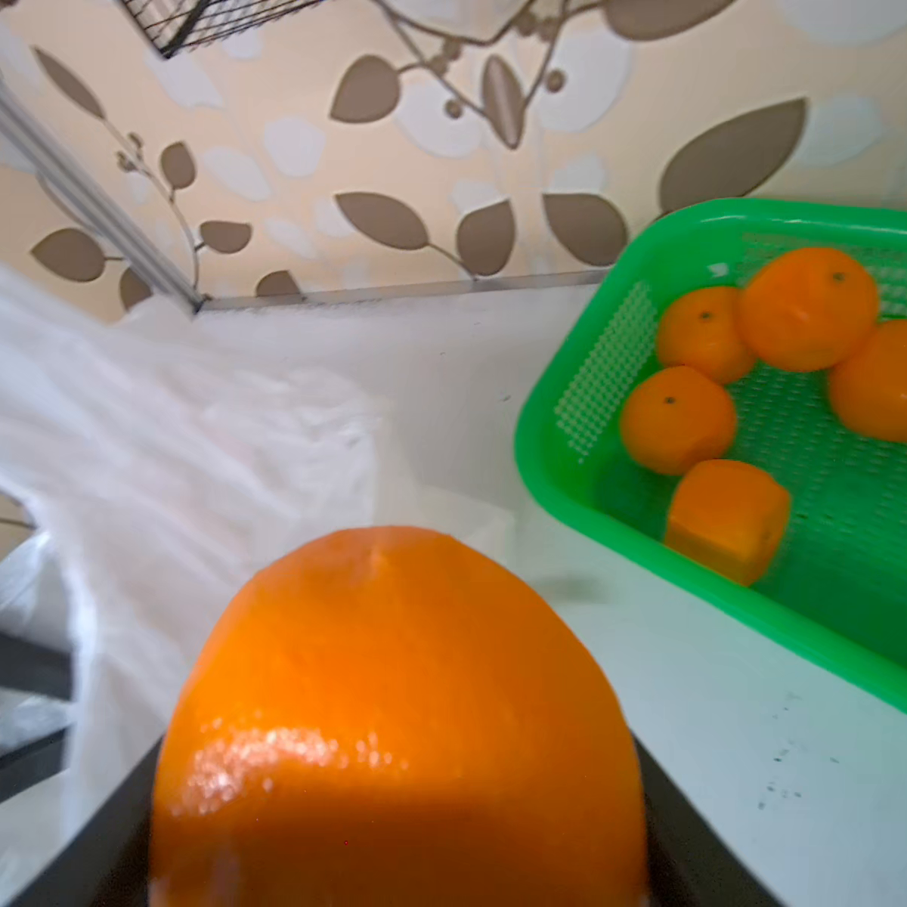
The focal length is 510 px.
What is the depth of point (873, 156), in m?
0.381
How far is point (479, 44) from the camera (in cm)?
39.9
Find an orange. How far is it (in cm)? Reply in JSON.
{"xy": [400, 750], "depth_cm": 6.0}
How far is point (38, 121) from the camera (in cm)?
62.4
